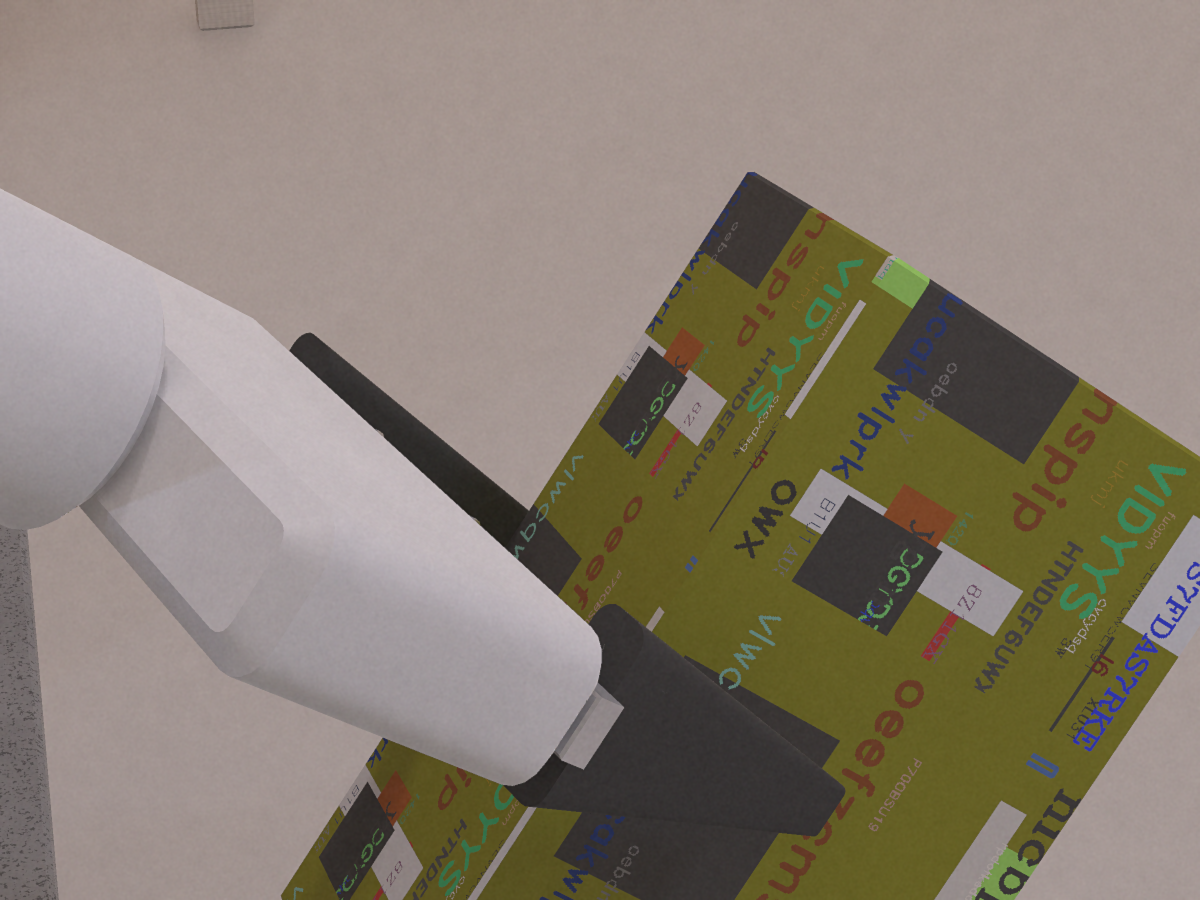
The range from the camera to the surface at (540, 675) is 39.8 centimeters.
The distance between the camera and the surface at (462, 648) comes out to 38.8 centimeters.
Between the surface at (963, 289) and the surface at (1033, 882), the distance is 98.3 centimeters.
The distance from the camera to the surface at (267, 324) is 260.5 centimeters.
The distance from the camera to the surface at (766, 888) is 49.6 centimeters.
